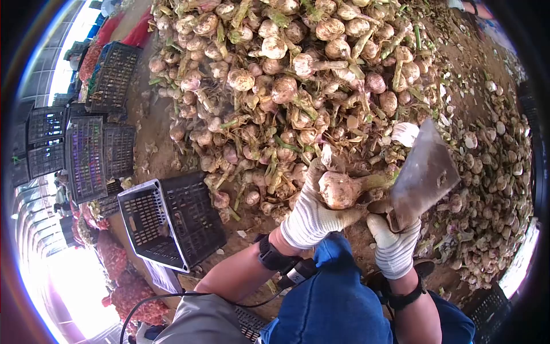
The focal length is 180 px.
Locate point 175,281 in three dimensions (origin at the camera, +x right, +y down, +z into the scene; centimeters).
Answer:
(-40.9, 41.2, 52.9)

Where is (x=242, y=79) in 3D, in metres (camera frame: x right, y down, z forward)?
(-0.070, -0.203, 0.317)

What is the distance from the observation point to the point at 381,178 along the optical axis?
195 mm

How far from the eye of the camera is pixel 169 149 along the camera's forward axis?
2.171ft

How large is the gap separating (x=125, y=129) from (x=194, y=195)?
2.033 ft

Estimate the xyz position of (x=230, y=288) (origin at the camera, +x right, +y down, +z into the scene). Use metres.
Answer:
(-0.078, 0.185, 0.249)

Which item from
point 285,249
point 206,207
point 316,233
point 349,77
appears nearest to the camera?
point 316,233

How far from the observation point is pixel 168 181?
43.8cm

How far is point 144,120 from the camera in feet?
2.30

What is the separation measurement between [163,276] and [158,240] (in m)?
0.17

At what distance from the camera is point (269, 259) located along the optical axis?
244mm

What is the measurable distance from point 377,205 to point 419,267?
50.7cm

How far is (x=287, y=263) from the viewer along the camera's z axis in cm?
25.0

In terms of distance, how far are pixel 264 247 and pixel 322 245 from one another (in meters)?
0.19

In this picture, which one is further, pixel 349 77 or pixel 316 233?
pixel 349 77

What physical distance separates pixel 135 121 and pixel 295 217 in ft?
3.32

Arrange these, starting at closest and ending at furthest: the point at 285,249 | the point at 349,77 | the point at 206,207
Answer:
the point at 285,249 < the point at 349,77 < the point at 206,207

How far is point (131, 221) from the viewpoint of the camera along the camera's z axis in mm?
550

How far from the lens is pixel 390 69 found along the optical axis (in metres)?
0.31

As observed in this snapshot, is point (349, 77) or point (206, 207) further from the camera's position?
point (206, 207)

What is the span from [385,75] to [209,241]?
72.6 cm

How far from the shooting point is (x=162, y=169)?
0.70 m
